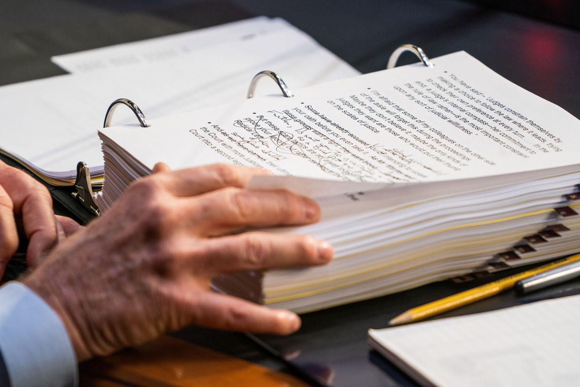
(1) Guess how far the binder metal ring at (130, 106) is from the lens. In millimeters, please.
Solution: 745 millimeters.
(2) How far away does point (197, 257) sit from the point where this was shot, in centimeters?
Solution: Around 61.5 centimeters.
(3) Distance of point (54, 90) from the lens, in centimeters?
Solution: I'd say 104.3 centimeters.
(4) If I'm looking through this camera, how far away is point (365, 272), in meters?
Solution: 0.647 meters or so.
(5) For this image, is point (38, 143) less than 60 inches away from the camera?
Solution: yes
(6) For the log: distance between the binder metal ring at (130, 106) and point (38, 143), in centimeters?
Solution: Around 19.1 centimeters.
